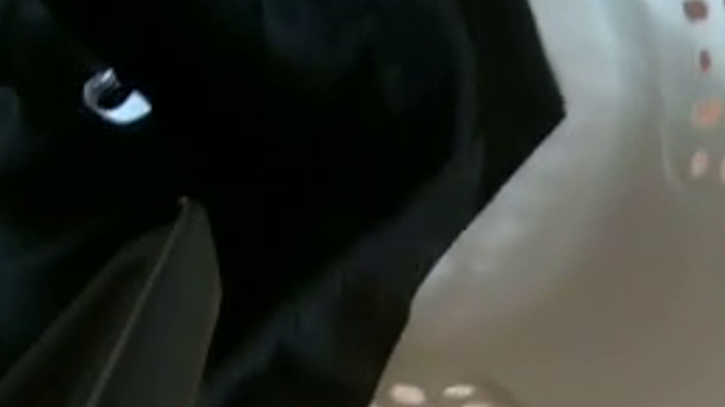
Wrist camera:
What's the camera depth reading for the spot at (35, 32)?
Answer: Maybe 217 mm.
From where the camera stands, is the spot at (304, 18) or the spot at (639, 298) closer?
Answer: The spot at (304, 18) is nearer the lens.
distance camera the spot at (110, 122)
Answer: 225 mm from the camera.
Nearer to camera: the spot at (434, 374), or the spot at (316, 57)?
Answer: Pretty sure it's the spot at (316, 57).
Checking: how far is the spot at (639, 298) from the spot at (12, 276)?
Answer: About 355 mm.
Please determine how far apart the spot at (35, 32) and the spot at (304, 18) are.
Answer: 60 mm
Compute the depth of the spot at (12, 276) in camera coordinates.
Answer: Looks like 218 mm.
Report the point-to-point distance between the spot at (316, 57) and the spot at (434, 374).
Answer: It's about 292 mm.
